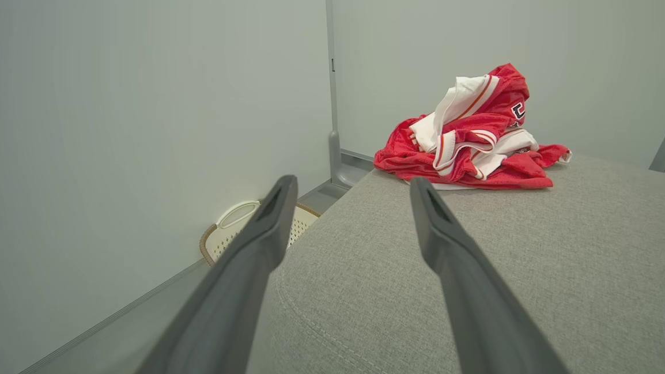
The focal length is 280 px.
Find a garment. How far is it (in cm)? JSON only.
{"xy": [467, 146], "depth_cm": 35.6}
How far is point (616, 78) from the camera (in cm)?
60.6
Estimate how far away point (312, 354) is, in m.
0.238
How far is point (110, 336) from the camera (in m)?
0.512
